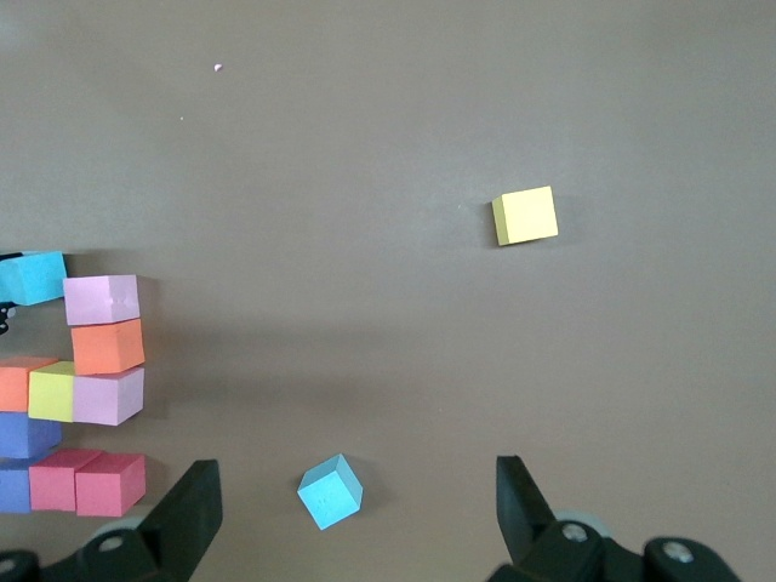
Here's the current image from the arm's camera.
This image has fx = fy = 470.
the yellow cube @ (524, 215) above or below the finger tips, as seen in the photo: Above
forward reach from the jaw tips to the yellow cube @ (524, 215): 40 cm
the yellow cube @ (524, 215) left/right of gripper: Right
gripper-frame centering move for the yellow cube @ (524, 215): Right: 17 cm, up: 11 cm
